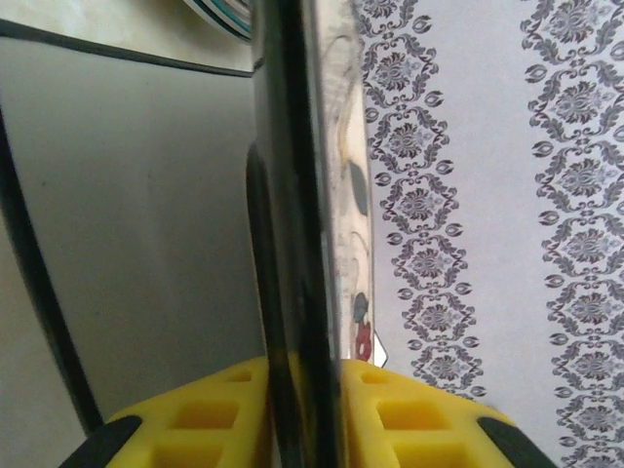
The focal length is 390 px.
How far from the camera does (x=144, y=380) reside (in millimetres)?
131

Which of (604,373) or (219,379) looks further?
(604,373)

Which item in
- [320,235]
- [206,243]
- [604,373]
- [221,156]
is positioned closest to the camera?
[320,235]

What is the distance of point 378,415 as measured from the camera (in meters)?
0.067

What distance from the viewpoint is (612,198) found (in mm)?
306

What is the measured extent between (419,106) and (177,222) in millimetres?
256

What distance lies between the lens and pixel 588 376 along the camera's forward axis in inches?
14.05

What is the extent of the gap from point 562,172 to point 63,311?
0.354 metres

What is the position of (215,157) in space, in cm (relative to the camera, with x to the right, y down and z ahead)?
(-4.5, -4.0, 19.1)

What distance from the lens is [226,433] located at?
0.060 metres

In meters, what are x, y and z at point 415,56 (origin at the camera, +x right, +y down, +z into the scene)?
(0.093, -0.152, 0.320)

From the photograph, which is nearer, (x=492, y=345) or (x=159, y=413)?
(x=159, y=413)

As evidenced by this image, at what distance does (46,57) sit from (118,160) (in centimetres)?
3.6

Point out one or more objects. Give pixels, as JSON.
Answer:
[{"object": "plate", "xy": [230, 12]}]

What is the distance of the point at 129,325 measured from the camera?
0.129 meters

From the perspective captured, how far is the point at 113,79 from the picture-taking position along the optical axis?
13.9 cm

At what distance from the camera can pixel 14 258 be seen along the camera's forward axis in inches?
3.96

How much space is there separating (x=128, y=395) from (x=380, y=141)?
294mm
